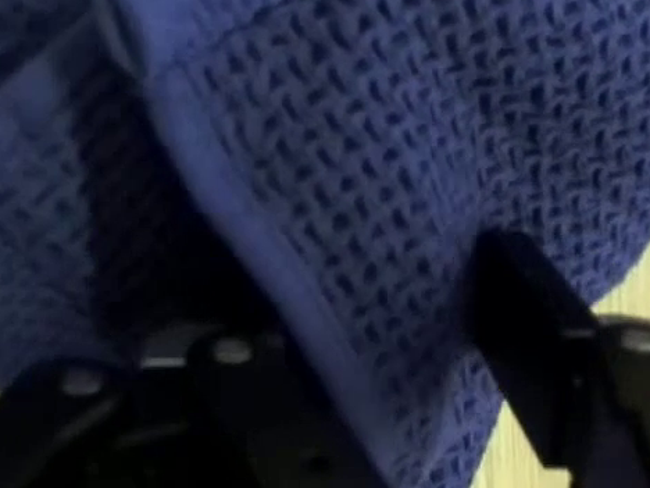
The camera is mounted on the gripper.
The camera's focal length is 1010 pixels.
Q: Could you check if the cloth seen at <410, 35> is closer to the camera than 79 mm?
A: No.
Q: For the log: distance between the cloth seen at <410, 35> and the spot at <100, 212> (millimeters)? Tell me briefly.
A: Roughly 50 mm.
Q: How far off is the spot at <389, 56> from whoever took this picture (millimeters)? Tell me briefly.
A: About 143 mm from the camera.
